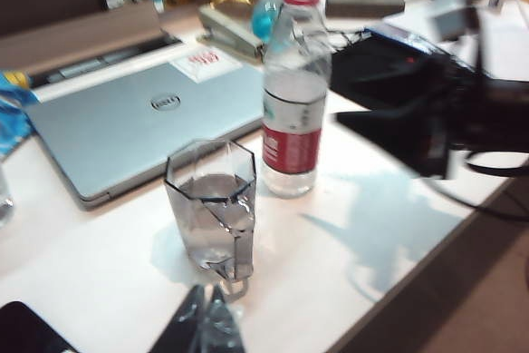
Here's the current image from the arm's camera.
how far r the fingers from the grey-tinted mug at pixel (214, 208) approx. 8.8 in
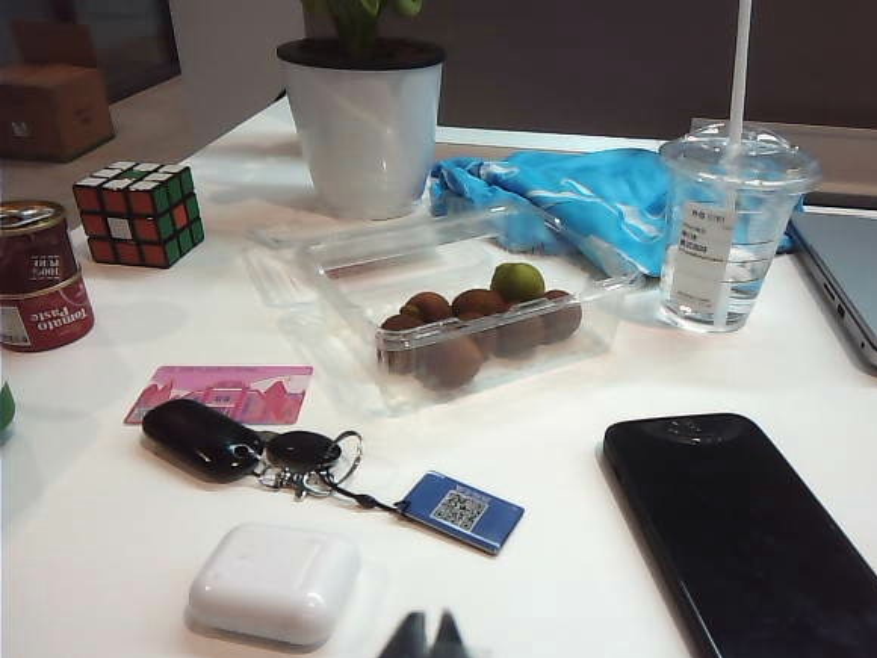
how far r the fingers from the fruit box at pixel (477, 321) approx. 9.8 in
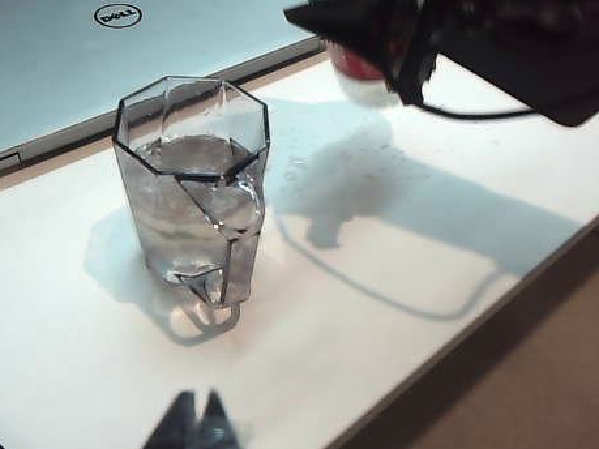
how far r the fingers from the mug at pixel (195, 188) approx. 7.0 in
